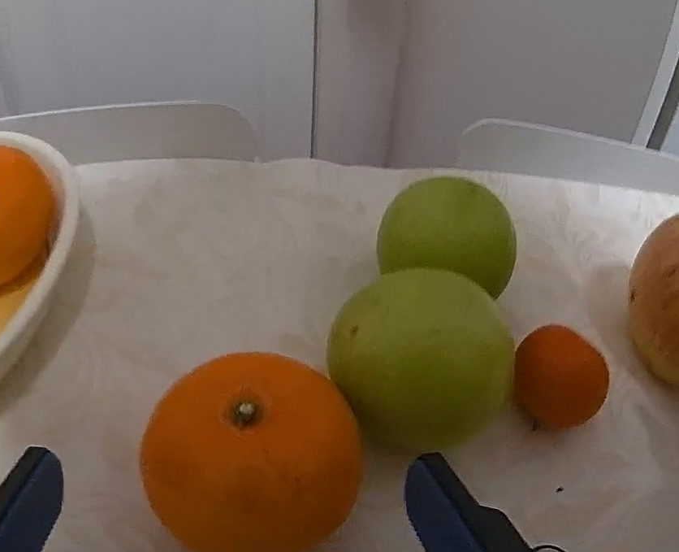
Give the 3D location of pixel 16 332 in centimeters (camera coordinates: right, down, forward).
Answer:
(-9.5, 1.5, 12.5)

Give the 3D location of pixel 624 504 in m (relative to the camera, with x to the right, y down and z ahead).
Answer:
(0.104, 0.074, 0.141)

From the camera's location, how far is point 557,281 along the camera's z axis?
0.697ft

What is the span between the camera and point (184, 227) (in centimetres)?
21.0

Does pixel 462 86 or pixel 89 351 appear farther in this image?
pixel 462 86

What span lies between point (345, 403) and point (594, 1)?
416 millimetres

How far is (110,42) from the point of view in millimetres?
940

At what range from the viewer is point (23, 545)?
7.0 cm

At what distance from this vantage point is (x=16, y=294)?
16.7 centimetres

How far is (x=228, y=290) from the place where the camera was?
187mm

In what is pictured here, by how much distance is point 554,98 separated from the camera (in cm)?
44.6

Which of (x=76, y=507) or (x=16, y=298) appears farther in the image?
(x=16, y=298)

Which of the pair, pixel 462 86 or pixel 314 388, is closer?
pixel 314 388

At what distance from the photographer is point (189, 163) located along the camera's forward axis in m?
0.236

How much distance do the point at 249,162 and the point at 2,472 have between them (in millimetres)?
179

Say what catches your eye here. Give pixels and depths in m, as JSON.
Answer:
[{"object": "small tangerine", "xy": [562, 376], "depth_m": 0.144}, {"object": "large orange", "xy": [252, 457], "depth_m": 0.101}]

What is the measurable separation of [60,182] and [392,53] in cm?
100.2

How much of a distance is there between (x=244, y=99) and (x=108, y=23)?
0.360 metres
